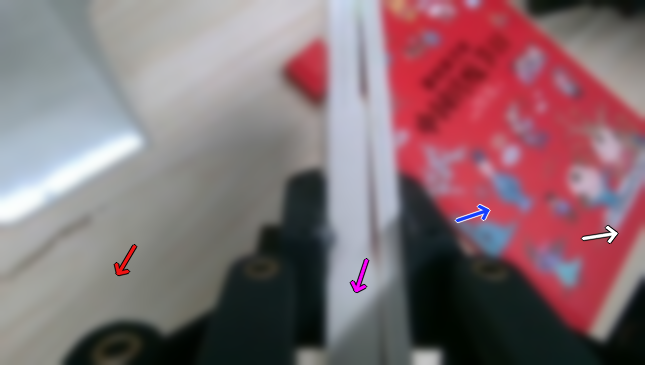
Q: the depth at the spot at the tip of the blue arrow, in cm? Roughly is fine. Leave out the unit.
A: 26
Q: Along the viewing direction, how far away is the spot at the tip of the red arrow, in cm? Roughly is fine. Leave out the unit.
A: 21
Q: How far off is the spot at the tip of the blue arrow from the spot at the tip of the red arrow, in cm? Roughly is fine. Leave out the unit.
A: 21
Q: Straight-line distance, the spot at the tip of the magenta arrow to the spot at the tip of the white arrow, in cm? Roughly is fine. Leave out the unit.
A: 27
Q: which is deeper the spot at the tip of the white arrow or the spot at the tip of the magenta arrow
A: spot at the tip of the white arrow
